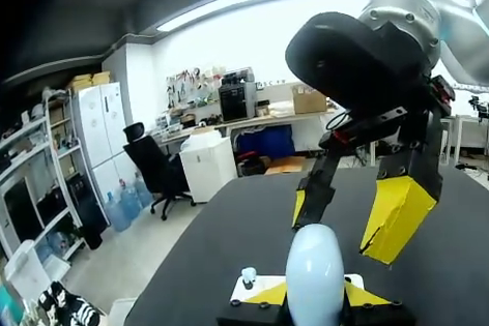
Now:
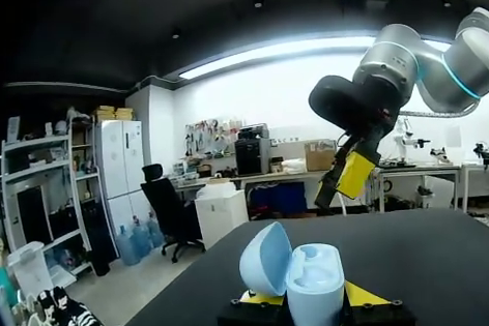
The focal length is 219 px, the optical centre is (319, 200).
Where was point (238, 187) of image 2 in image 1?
[224, 135]
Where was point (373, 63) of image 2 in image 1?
[392, 10]
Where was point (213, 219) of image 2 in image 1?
[200, 170]
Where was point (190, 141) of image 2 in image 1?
[171, 92]
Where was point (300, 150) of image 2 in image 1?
[288, 92]
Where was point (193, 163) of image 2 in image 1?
[176, 114]
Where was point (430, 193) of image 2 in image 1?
hidden
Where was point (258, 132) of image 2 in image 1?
[243, 77]
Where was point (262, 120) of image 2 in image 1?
[247, 65]
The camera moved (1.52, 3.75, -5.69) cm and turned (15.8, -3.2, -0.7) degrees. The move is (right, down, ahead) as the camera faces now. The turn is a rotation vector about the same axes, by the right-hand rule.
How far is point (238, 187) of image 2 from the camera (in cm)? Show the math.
In image 1: (224, 135)
Lens distortion: too large to triangulate
Depth ~ 266.4 cm
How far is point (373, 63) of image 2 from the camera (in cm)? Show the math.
In image 1: (392, 10)
Lens distortion: too large to triangulate
Depth ~ 26.2 cm
